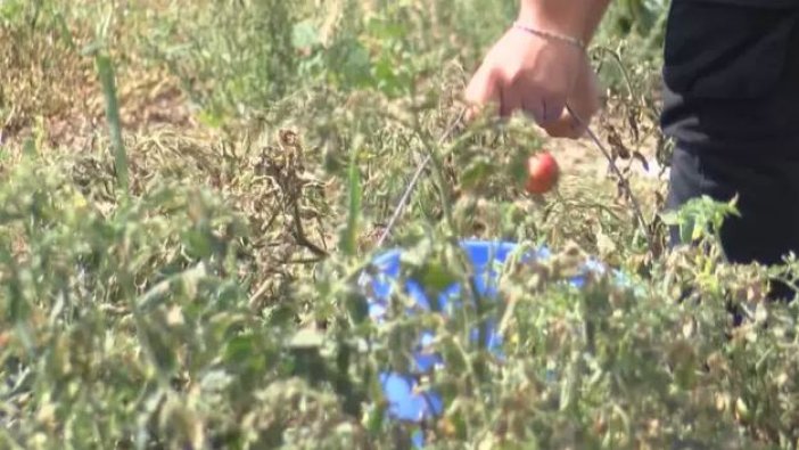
which farther the chain bracelet at (551, 35) vs the plant stem at (113, 117): chain bracelet
the green leaf at (353, 206) camera depth (metres): 2.04
the green leaf at (353, 206) length (metres): 0.08
max dimension of the chain bracelet at (551, 35) (metres): 0.07
